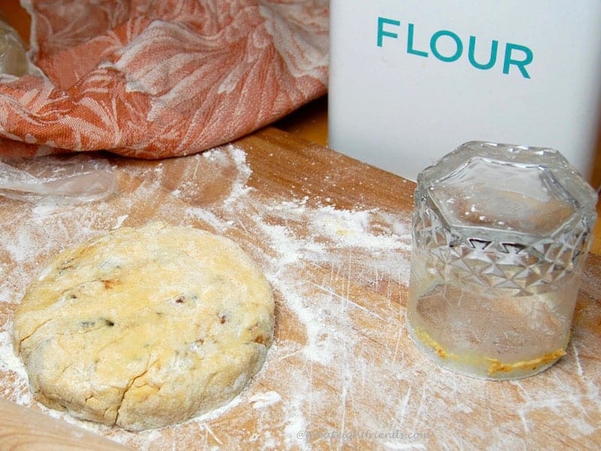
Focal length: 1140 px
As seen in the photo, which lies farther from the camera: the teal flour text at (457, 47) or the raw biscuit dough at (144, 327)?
teal flour text

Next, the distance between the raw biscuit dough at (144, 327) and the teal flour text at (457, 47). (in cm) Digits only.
23.7

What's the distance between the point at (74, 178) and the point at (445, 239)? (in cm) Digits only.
25.8

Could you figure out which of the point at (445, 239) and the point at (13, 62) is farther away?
point at (13, 62)

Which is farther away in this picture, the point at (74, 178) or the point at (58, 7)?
point at (58, 7)

